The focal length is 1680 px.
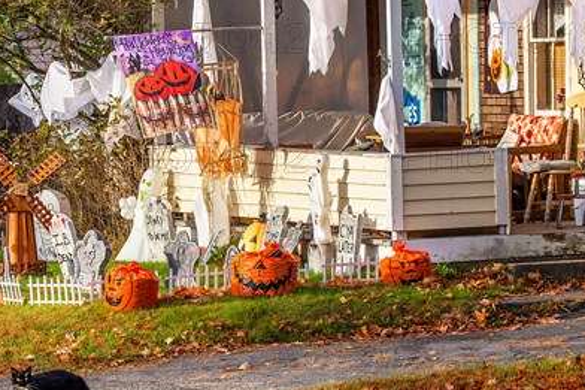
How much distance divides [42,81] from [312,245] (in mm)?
6006

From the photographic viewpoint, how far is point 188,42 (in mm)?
18449

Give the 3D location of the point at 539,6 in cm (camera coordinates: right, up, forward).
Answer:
(286, 218, 1960)

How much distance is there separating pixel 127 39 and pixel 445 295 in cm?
503

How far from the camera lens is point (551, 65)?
64.0 feet

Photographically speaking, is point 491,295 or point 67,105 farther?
point 67,105

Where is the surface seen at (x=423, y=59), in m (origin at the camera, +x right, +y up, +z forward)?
(1.65, 1.71, 21.27)

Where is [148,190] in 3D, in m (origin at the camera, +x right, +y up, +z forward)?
(-1.64, 0.05, 19.12)

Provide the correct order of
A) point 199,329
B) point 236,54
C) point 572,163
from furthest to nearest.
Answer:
point 236,54
point 572,163
point 199,329

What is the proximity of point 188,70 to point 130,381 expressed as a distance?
5.85 m

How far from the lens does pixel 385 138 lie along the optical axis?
1645 centimetres

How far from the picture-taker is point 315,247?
56.5 feet

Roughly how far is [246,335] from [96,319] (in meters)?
1.55

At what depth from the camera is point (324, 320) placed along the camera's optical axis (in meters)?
15.0

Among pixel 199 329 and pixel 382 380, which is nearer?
pixel 382 380

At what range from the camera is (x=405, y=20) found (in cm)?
2172

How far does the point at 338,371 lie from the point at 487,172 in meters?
4.38

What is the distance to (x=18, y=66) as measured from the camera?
73.5ft

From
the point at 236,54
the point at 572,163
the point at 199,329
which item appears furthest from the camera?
the point at 236,54

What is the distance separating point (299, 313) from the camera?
15.2 metres

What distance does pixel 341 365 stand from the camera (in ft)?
43.7

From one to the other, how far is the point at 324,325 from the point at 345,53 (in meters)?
7.46
